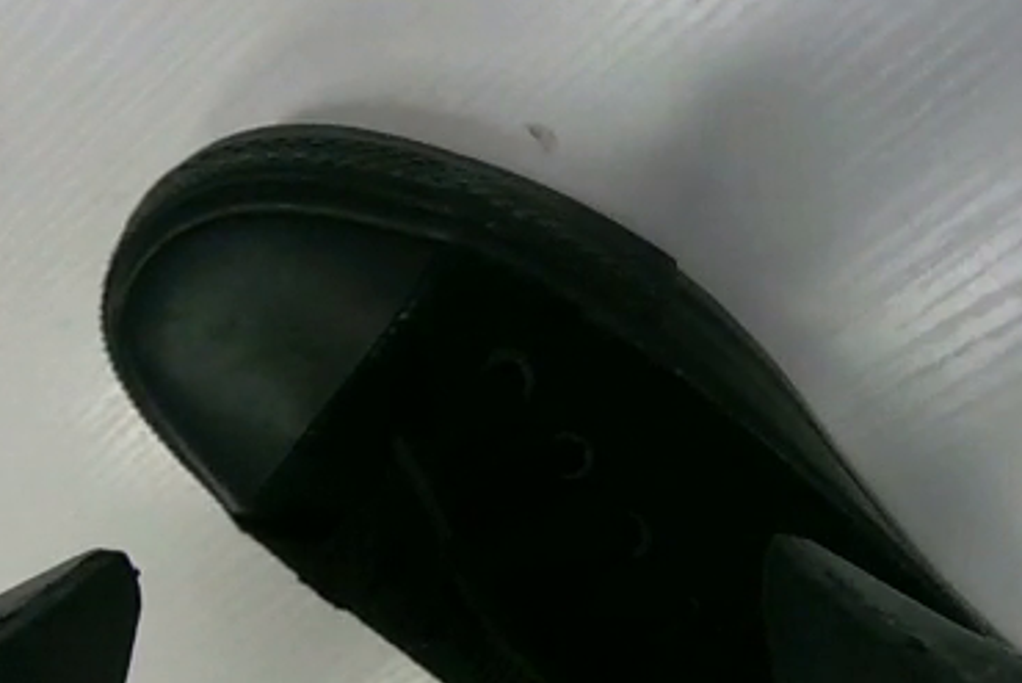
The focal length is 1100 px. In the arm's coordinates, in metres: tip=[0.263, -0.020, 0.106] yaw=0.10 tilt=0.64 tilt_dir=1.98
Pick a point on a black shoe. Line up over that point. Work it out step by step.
Black shoe: at (437, 380)
Going straight down, the gripper lands at: (502, 488)
Offset right in the image ≈ -0.010 m
Offset up in the image ≈ 0.018 m
Image right, in the arm's axes = (cos(yaw), sin(yaw)) = (cos(0.10), sin(0.10)) = (0.995, 0.100)
Image up, in the arm's axes = (-sin(yaw), cos(yaw)) = (-0.100, 0.995)
Move = offset right * image right + offset up * image up = -0.010 * (0.995, 0.100) + 0.018 * (-0.100, 0.995) = (-0.012, 0.017) m
Goal = tip + move = (0.263, -0.020) + (-0.012, 0.017) = (0.251, -0.003) m
Distance to move = sqrt((-0.012)^2 + 0.017^2) = 0.021 m
Lined up before moving (within 0.02 m)? 0.021 >= 0.02, so no
